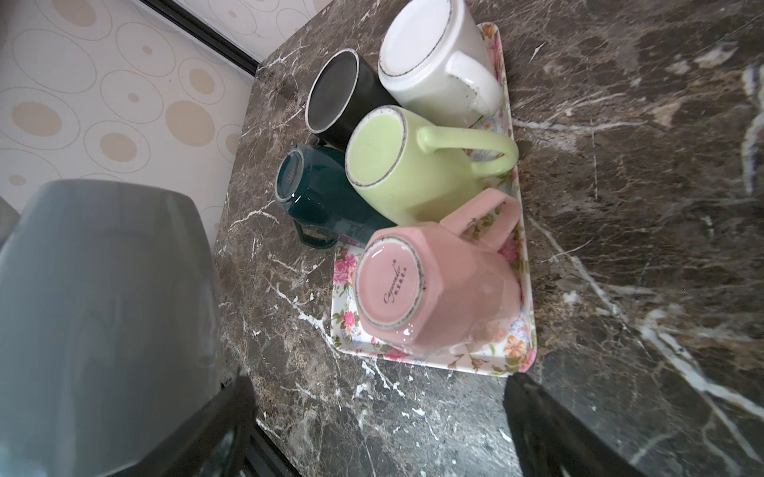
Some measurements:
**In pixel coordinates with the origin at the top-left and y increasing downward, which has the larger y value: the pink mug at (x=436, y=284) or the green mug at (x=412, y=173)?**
the pink mug

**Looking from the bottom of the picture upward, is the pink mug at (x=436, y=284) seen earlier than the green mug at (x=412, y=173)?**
yes

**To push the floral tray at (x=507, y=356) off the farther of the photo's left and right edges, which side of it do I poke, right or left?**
right

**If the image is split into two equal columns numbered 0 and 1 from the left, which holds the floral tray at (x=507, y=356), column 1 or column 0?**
column 1

